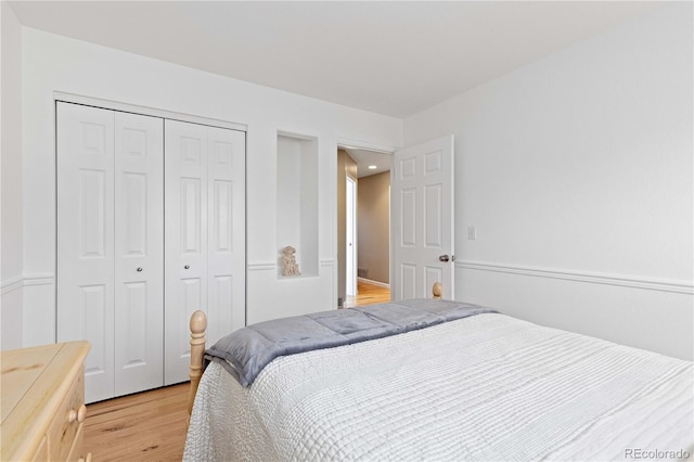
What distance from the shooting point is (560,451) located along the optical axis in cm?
72

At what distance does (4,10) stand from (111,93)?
0.61 metres

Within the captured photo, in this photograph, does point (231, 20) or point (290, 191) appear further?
point (290, 191)

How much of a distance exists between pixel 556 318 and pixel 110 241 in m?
3.25

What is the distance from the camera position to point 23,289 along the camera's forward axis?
2.07m

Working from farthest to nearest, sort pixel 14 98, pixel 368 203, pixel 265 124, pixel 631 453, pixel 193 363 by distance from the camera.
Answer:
1. pixel 368 203
2. pixel 265 124
3. pixel 14 98
4. pixel 193 363
5. pixel 631 453

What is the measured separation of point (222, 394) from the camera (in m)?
1.29

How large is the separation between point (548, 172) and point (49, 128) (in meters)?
3.45

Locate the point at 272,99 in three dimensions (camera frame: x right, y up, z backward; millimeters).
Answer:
(-672, 1192, -3012)

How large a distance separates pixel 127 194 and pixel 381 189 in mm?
5084

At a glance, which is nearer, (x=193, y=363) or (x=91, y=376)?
(x=193, y=363)

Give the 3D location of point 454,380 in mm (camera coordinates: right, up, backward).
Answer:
(345, -476, -1063)

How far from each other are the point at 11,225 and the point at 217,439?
175 cm

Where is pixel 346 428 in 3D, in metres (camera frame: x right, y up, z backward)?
(0.00, -0.47, -0.79)

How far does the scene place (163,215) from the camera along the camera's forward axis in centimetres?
254

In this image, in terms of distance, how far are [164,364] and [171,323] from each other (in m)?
0.31

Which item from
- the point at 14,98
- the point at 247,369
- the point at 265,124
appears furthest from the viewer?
the point at 265,124

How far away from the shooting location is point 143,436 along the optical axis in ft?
6.34

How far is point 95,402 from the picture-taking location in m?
2.31

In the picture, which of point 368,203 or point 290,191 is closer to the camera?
point 290,191

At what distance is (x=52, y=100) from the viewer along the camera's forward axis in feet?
7.14

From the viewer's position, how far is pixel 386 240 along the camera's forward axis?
267 inches

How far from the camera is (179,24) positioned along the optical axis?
2.09m
